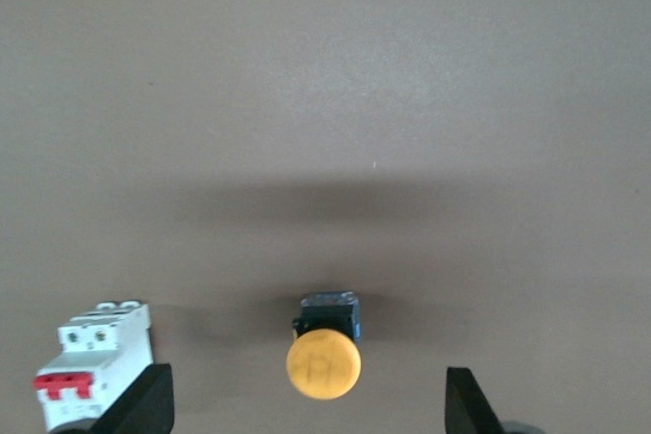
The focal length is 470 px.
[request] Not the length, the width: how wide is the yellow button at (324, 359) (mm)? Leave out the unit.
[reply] 39
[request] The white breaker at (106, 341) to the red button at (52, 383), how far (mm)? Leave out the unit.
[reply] 36
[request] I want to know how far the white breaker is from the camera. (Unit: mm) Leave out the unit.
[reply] 283
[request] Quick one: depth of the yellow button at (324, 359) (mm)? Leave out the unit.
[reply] 243
